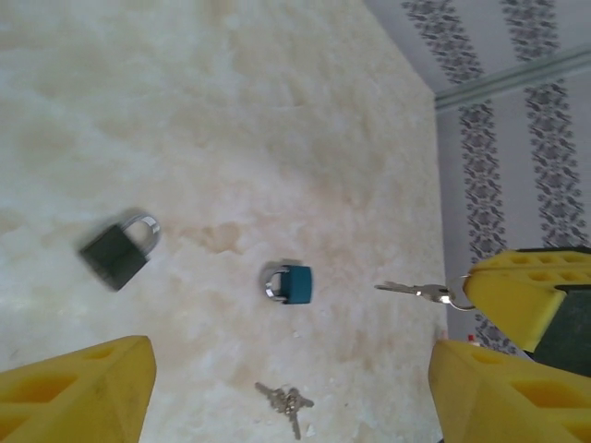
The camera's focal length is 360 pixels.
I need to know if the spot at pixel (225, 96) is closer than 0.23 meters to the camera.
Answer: Nope.
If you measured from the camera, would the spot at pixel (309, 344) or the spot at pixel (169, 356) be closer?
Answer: spot at pixel (169, 356)
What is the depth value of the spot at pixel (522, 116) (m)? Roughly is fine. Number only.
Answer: 0.77
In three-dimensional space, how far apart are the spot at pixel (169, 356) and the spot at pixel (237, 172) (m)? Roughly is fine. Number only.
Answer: 0.16
